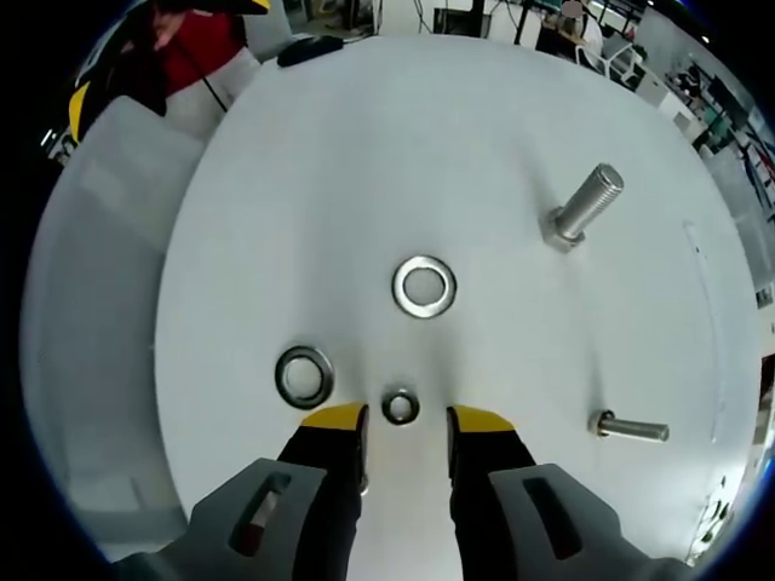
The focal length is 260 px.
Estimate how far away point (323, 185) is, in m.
0.159
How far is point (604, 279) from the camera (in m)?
0.134
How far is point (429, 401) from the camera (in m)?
0.119
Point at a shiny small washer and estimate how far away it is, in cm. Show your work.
Location: (424, 311)
Edges: (401, 264), (446, 309)
Size in pixels = √((446 − 401)² + (309 − 264)²) = 64 px
Real size ≈ 3.4 cm
Depth = focal length × real size ÷ size in pixels = 260 × 3.4 ÷ 64 = 13.8 cm
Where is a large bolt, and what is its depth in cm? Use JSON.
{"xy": [563, 224], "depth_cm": 12.7}
